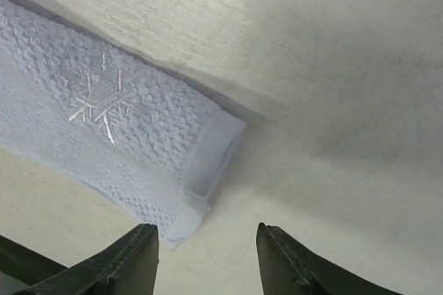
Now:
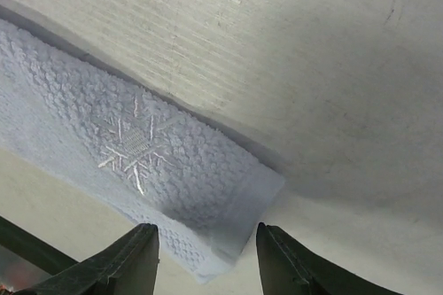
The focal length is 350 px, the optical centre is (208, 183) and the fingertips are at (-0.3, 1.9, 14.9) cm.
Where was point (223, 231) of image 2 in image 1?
[190, 174]
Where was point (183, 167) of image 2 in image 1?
[152, 113]
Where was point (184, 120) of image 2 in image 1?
[150, 72]
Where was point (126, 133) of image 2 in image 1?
[95, 85]
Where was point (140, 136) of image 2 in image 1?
[109, 88]
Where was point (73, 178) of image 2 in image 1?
[39, 153]
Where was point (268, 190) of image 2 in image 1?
[231, 133]
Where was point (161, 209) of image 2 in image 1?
[132, 156]
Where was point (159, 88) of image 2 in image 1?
[127, 45]
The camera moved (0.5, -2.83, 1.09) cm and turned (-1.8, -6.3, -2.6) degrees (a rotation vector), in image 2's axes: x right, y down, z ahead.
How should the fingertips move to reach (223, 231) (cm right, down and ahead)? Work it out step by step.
In image 1: (190, 174)
Lens distortion: small
Without the rotation = (190, 174) rotated by (1.8, 6.3, 2.6) degrees = (229, 163)
Parallax in y = 163 − 231 = -68 px
Pixels from centre = 163 − 183 = -20 px
Depth = (focal length × move down − pixels from centre × move ahead) / parallax = (350 × (-2.83) − (-20) × 1.09) / (-68) = (-990.5 − (-21.8)) / (-68) = -968.7 / (-68) = 14.2 cm
Right of the camera = (x − centre x) × depth / focal length = (223 − 208) × 14.2 / 350 = 0.6 cm
Down from the camera = (y − centre y) × depth / focal length = (231 − 183) × 14.2 / 350 = 1.9 cm
From the fingertips = (right, down, depth) − fingertips = (0.6, 1.9, 14.2) − (-0.3, 1.9, 14.9) = (0.9, 0.0, -0.7) cm
Between the fingers? yes
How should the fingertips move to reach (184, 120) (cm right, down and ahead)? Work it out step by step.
In image 1: (150, 72)
Lens distortion: small
Without the rotation = (150, 72) rotated by (1.8, 6.3, 2.6) degrees = (194, 59)
Parallax in y = 59 − 120 = -61 px
Pixels from centre = 59 − 183 = -124 px
Depth = (focal length × move down − pixels from centre × move ahead) / parallax = (350 × (-2.83) − (-124) × 1.09) / (-61) = (-990.5 − (-135.16)) / (-61) = -855.34 / (-61) = 14.0 cm
Right of the camera = (x − centre x) × depth / focal length = (184 − 208) × 14.0 / 350 = -1.0 cm
Down from the camera = (y − centre y) × depth / focal length = (120 − 183) × 14.0 / 350 = -2.5 cm
From the fingertips = (right, down, depth) − fingertips = (-1.0, -2.5, 14.0) − (-0.3, 1.9, 14.9) = (-0.7, -4.4, -0.9) cm
Between the fingers? no
